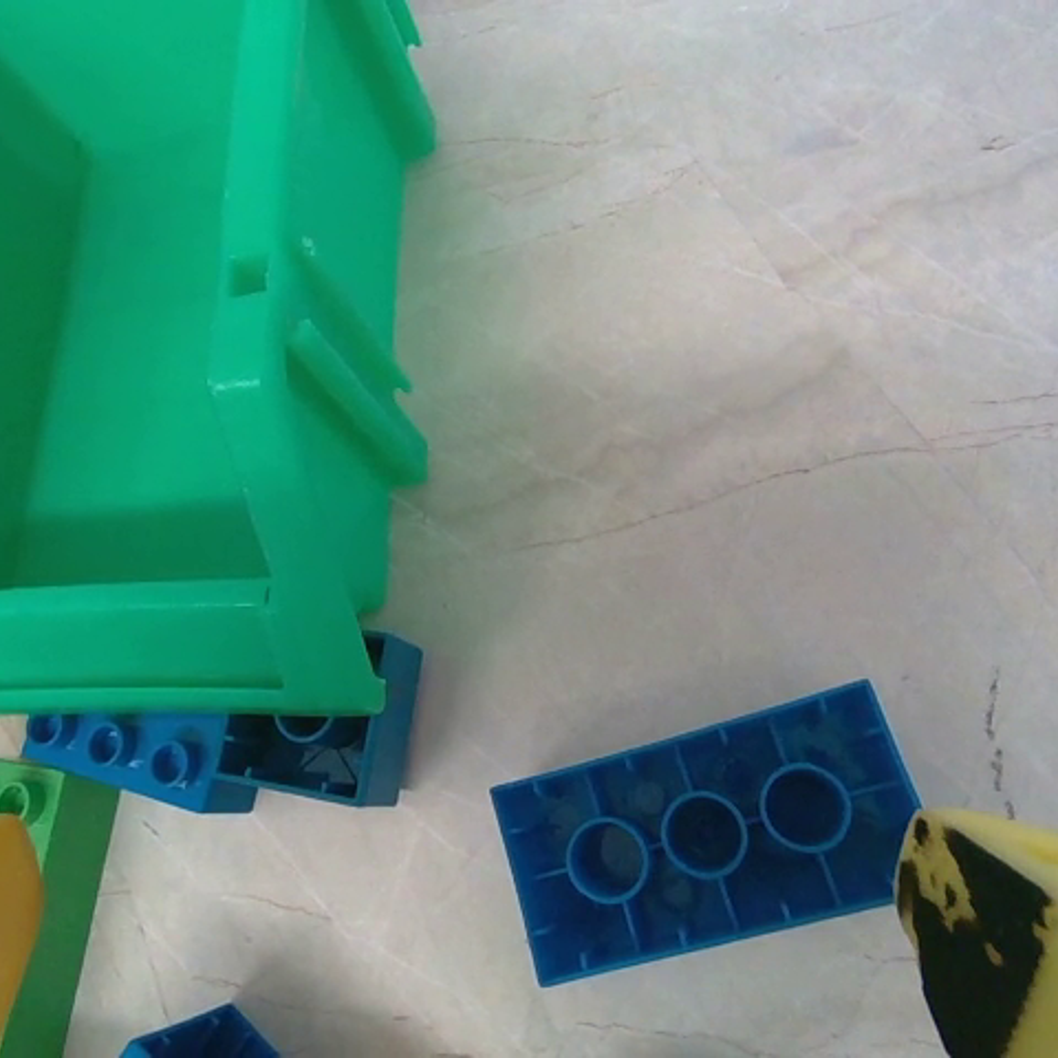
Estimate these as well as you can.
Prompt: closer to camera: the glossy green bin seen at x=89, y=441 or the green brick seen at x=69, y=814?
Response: Of the glossy green bin seen at x=89, y=441 and the green brick seen at x=69, y=814, the camera is closer to the green brick.

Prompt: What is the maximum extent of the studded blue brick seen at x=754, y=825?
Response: Lengthwise, the studded blue brick seen at x=754, y=825 comes in at around 64 mm.

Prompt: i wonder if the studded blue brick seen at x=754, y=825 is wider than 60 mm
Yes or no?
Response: no

